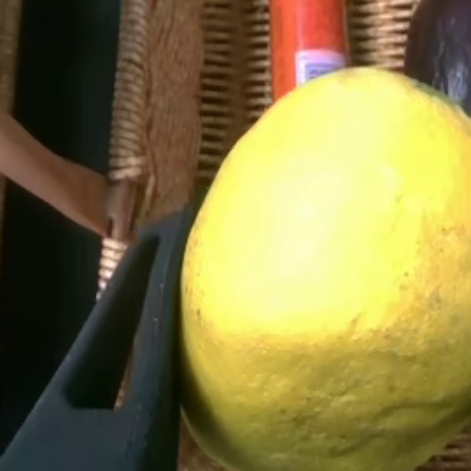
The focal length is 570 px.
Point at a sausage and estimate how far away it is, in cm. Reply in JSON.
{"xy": [307, 7], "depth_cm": 20.0}
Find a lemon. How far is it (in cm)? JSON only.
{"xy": [344, 279], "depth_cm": 8.5}
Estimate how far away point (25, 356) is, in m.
0.225
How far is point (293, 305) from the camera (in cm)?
8.6
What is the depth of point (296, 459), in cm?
10.0
